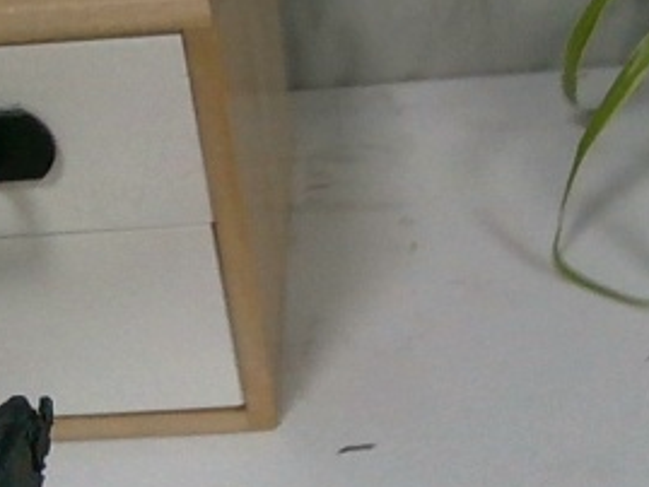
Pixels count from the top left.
The spot at pixel <206, 196> and the spot at pixel <481, 124>: which one is nearer to the camera? spot at pixel <206, 196>
Roughly how far is the spot at pixel <428, 423> from the spot at pixel <389, 468> in the actual scene? Give it in cm. 3.2
Could you estimate how far the spot at pixel <389, 468> is from the camera? Give it in cm. 42.7
What is the distance between the camera and the spot at pixel <512, 432>? Give it in cm. 43.9
Work out how far the spot at pixel <481, 124> is from the spot at pixel <512, 432>. Give it in cm. 28.1
Which has more distance from the camera: the spot at pixel <503, 389> or the spot at pixel <324, 174>? spot at pixel <324, 174>
In this picture, how far from the camera is the spot at pixel <428, 423>? Give it in cm. 44.6
